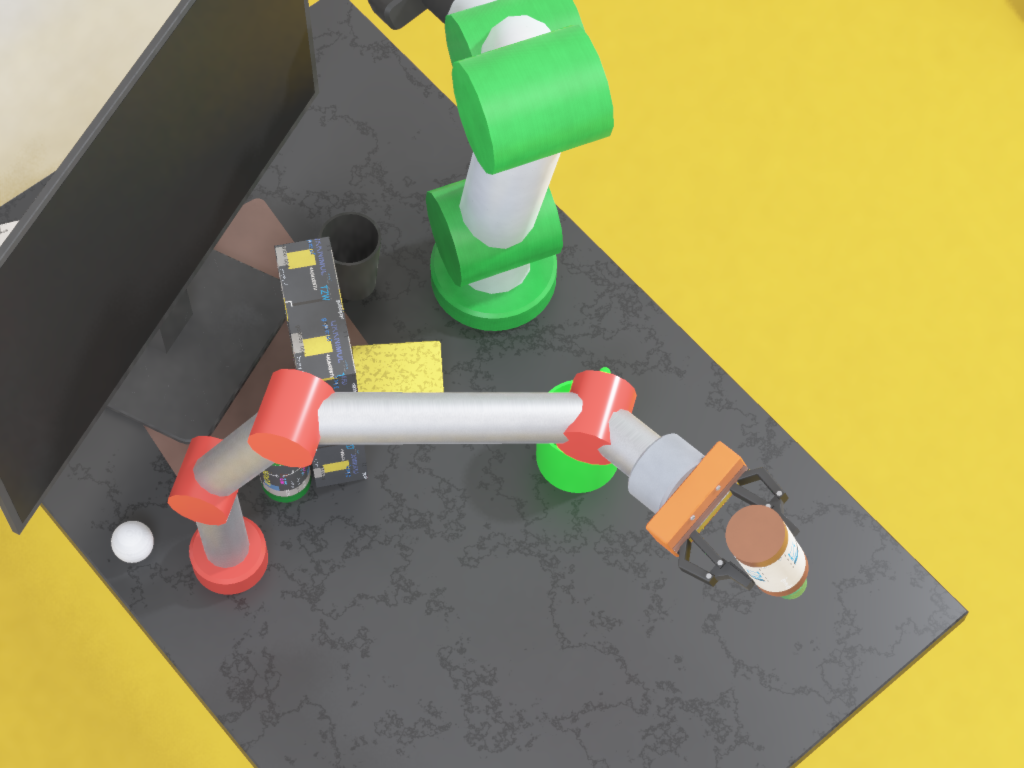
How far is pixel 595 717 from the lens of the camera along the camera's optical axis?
207.9 cm

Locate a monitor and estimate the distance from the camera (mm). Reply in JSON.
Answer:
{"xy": [145, 244], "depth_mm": 2053}

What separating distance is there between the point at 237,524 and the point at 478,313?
1.243 feet

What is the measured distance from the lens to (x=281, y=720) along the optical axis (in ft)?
6.80

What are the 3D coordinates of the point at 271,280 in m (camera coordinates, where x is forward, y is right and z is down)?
(2.299, -0.265, -0.114)

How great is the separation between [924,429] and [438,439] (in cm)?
159.3

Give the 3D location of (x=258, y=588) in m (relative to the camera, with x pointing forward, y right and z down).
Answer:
(2.140, -0.260, 0.209)

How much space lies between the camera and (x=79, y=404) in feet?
6.78

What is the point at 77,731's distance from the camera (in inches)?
118.64

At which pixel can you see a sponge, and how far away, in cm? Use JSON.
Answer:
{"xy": [399, 367], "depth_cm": 223.2}

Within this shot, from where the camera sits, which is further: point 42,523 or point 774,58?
point 774,58

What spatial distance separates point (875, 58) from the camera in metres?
3.59

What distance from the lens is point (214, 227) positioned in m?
2.20

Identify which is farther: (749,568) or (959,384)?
(959,384)

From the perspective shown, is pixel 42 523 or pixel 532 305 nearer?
pixel 532 305

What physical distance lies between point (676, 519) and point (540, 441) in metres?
0.15

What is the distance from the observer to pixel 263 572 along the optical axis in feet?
7.02

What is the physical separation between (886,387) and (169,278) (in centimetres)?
148.7

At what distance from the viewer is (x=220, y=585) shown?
211.2cm
